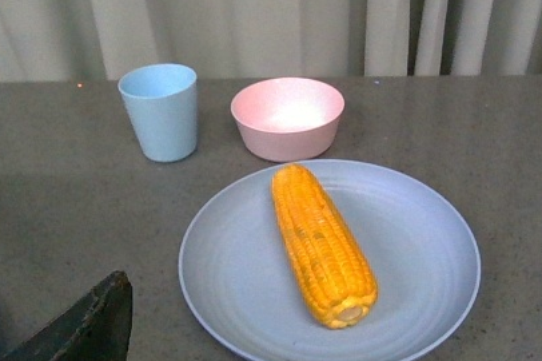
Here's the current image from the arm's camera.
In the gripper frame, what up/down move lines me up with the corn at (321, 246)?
down 16.8 cm
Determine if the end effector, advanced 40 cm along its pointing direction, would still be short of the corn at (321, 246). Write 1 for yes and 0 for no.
0
